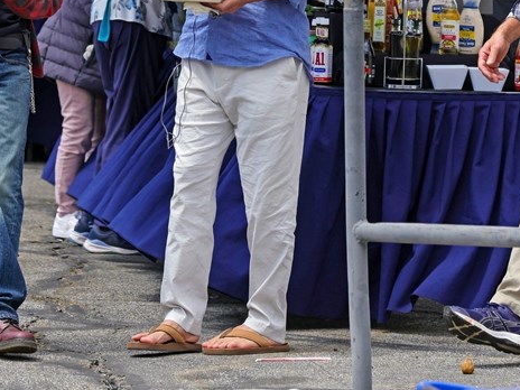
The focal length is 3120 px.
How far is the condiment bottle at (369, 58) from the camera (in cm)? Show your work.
Endpoints: (369, 32), (369, 85)
Real span ≈ 20.6 cm
Span in pixels = 85 - 32 = 53 px
Distance from the camera = focal length × real span / span in pixels = 3120 × 20.6 / 53 = 1212.7 cm
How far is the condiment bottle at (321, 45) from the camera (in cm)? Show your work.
Endpoints: (322, 15), (321, 84)
Real span ≈ 26.4 cm
Span in pixels = √((322 - 321)² + (84 - 15)²) = 69 px
Distance from the camera = focal length × real span / span in pixels = 3120 × 26.4 / 69 = 1193.7 cm
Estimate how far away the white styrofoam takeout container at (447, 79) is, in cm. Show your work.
Endpoints: (427, 72), (468, 72)
Real span ≈ 15.5 cm
Span in pixels = 468 - 427 = 41 px
Distance from the camera = focal length × real span / span in pixels = 3120 × 15.5 / 41 = 1179.5 cm
